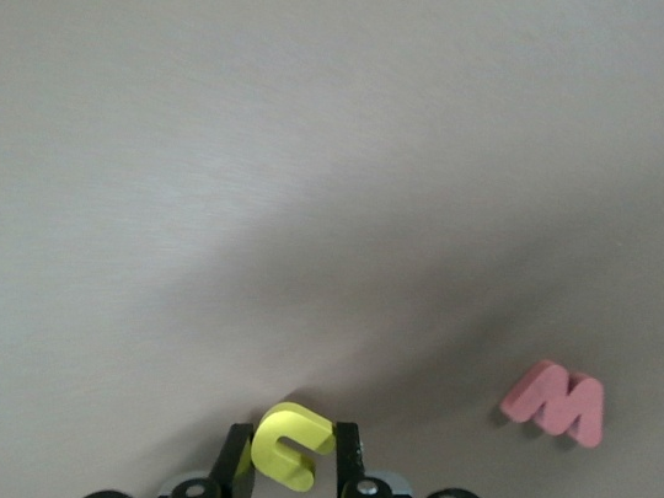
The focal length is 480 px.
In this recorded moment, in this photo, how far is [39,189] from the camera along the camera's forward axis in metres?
0.163

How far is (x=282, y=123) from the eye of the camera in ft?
0.546

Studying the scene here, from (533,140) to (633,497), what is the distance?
0.139 meters

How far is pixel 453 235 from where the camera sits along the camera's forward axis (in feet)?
0.560

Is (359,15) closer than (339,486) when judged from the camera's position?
No

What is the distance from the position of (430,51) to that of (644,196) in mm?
93

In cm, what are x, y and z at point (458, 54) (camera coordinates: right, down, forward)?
(4.4, -6.7, 16.9)

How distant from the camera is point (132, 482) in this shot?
0.167m

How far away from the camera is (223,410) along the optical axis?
168mm

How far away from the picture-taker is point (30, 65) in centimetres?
16.2

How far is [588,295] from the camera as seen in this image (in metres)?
0.174

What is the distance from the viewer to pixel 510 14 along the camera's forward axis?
0.169m

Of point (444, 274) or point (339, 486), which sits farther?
point (444, 274)

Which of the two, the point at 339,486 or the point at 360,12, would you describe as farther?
the point at 360,12

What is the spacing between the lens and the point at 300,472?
148 millimetres

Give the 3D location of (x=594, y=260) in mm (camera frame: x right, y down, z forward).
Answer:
(95, 4, 173)

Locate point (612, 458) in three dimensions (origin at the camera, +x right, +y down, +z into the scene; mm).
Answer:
(106, 79, 176)

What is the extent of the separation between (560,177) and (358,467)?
121 mm

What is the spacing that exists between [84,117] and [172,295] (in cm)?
6.8

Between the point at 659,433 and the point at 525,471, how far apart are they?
0.172ft

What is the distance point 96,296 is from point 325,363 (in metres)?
0.084
